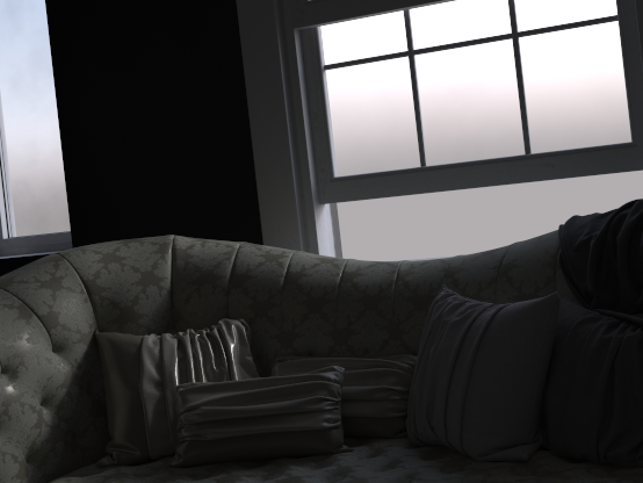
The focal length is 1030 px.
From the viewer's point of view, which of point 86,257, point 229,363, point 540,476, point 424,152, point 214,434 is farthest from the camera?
point 424,152

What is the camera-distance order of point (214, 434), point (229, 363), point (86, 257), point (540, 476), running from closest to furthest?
1. point (540, 476)
2. point (214, 434)
3. point (229, 363)
4. point (86, 257)

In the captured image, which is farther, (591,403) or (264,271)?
(264,271)

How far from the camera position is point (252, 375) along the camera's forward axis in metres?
3.50

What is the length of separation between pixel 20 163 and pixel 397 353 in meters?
2.91

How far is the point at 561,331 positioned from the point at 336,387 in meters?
0.72

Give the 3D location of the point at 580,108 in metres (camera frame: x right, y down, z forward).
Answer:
(0.95, -0.49, 3.70)

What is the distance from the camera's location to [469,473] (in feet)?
8.92

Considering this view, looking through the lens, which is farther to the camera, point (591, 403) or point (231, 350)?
point (231, 350)

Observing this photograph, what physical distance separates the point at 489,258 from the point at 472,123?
0.74m

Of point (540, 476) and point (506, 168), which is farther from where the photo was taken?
point (506, 168)

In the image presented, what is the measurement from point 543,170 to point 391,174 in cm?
62

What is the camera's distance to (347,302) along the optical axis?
11.5 feet

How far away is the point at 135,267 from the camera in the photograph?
370 cm

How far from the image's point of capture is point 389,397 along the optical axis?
10.5ft

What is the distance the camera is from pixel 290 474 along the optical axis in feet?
9.60

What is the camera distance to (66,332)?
11.5ft

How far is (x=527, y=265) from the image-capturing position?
10.5ft

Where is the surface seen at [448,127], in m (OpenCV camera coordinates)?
(0.49, -0.44, 3.95)

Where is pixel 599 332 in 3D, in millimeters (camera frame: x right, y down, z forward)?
(751, 246, 2756)

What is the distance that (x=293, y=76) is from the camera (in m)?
4.16

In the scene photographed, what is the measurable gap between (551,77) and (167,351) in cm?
169

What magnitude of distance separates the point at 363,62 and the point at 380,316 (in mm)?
1166
